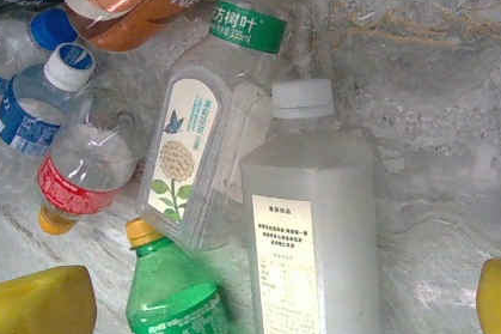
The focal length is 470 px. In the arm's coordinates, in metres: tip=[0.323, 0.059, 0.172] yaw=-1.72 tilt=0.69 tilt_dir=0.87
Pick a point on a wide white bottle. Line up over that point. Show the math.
Wide white bottle: pixel (307, 180)
Spot straight below the gripper: (473, 151)
Error right in the picture ≈ -0.057 m
Error up in the picture ≈ -0.009 m
Picture right, in the arm's axes = (cos(yaw), sin(yaw)) = (cos(-1.72), sin(-1.72)) = (-0.149, -0.989)
Picture up, in the arm's axes = (-sin(yaw), cos(yaw)) = (0.989, -0.149)
Move = error right * picture right + error up * picture up = -0.057 * (-0.149, -0.989) + (-0.009) * (0.989, -0.149) = (0.000, 0.058) m
Goal = tip + move = (0.323, 0.059) + (0.000, 0.058) = (0.323, 0.117) m
Length of the move = sqrt(0.000^2 + 0.058^2) = 0.058 m
Already lined up (within 0.02 m)? 0.058 >= 0.02, so no
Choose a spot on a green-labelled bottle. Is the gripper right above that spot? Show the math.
Green-labelled bottle: pixel (175, 310)
Spot straight below the gripper: (473, 151)
Error right in the picture ≈ -0.165 m
Error up in the picture ≈ -0.109 m
Picture right, in the arm's axes = (cos(yaw), sin(yaw)) = (cos(-1.72), sin(-1.72)) = (-0.149, -0.989)
Picture up, in the arm's axes = (-sin(yaw), cos(yaw)) = (0.989, -0.149)
Move = error right * picture right + error up * picture up = -0.165 * (-0.149, -0.989) + (-0.109) * (0.989, -0.149) = (-0.083, 0.179) m
Goal = tip + move = (0.323, 0.059) + (-0.083, 0.179) = (0.240, 0.238) m
Length of the move = sqrt((-0.083)^2 + 0.179^2) = 0.197 m
Lined up (within 0.02 m)? 0.197 >= 0.02, so no
